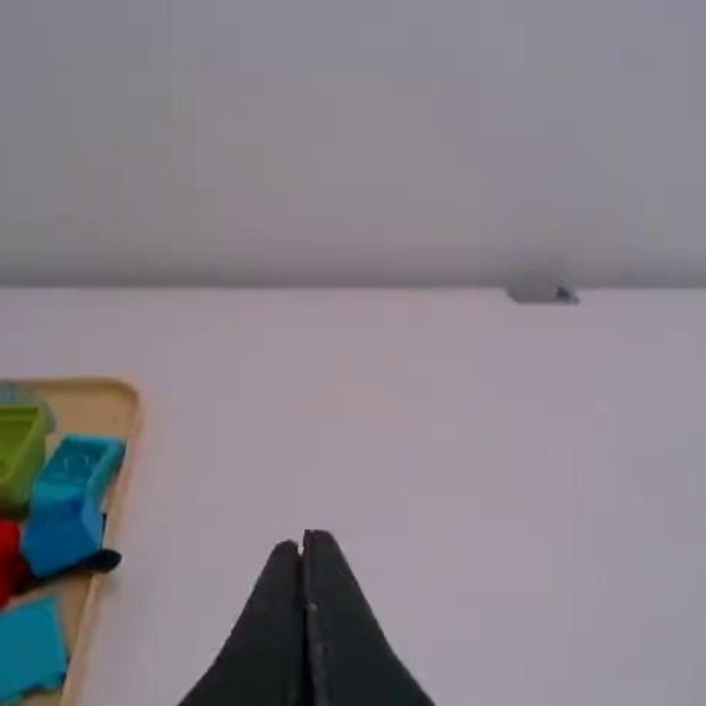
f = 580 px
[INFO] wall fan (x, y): can't see any wall fan
[INFO] the teal block at (19,650) camera distance: 0.24 metres
[INFO] blue block pixel: (62,506)
